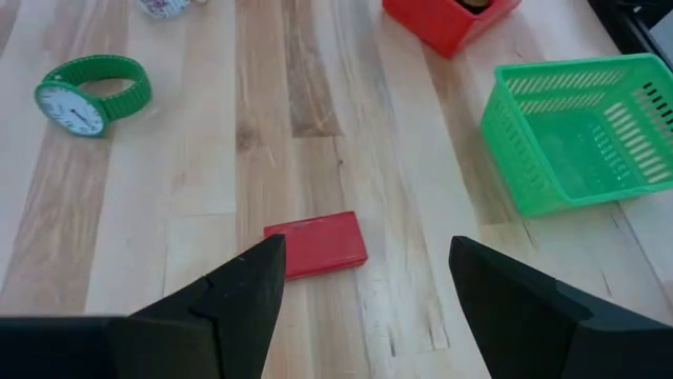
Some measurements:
To set a sponge in the same half of the image as the green wristwatch, should the robot put it in the left or right half?
=> Left
If you listed the objects in the order a Hebrew reader scans a line, which comes first, the red block @ (326, 248) or the green wristwatch?
=> The red block
